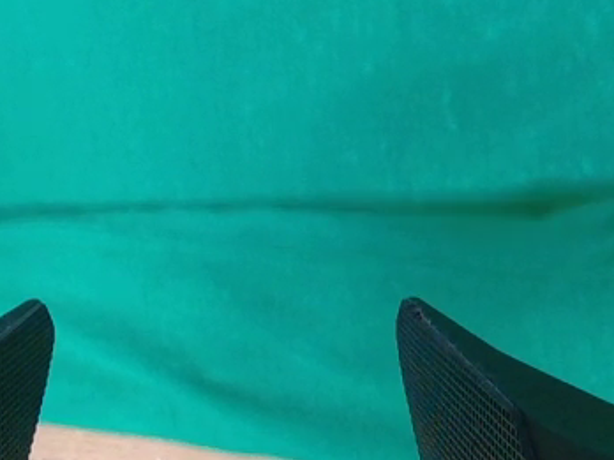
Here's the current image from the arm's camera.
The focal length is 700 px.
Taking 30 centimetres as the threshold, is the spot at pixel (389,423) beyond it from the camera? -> no
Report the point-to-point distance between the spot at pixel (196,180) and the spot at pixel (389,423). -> 11.2 centimetres
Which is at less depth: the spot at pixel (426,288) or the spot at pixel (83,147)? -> the spot at pixel (426,288)
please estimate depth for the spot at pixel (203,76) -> 24.6 centimetres
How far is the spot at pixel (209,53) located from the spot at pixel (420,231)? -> 9.6 centimetres
